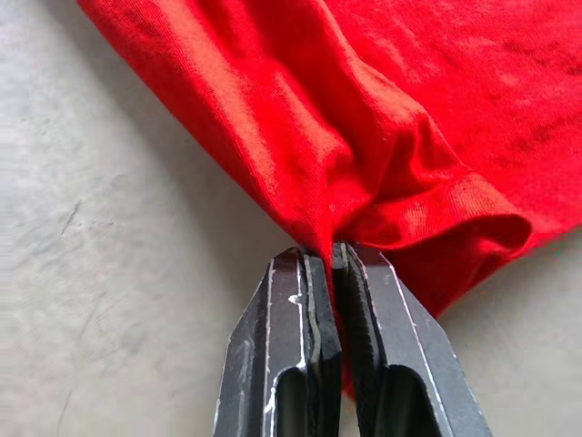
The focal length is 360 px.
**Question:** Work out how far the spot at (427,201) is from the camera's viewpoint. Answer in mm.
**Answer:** The camera is 96 mm from the spot at (427,201).

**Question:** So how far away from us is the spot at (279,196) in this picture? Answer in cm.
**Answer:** I'd estimate 9.3 cm.

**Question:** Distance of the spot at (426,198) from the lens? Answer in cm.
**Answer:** That's 9.7 cm.

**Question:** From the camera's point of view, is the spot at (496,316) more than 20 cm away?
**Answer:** Nope

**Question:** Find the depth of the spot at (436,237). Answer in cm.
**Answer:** Estimated at 9.2 cm.

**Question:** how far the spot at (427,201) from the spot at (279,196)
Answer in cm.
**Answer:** Straight line: 4.0 cm.

